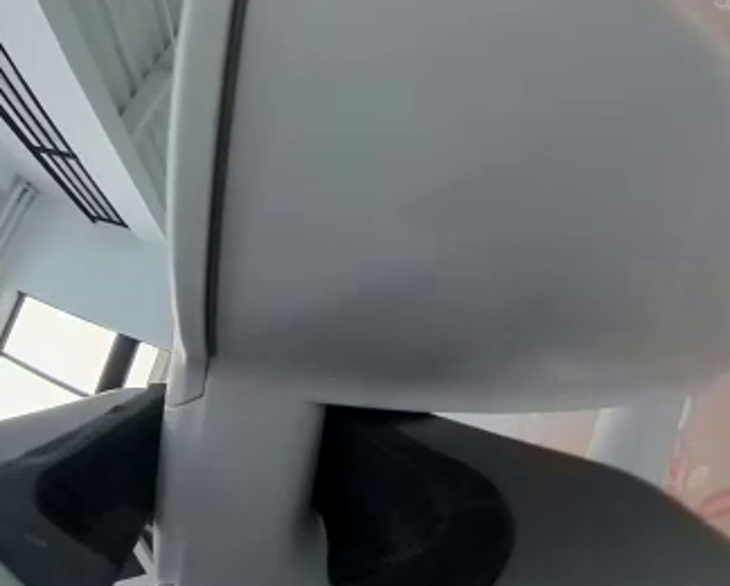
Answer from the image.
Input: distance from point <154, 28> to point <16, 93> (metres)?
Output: 1.37
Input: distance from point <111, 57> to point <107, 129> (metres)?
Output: 0.67
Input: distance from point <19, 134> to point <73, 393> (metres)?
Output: 3.15
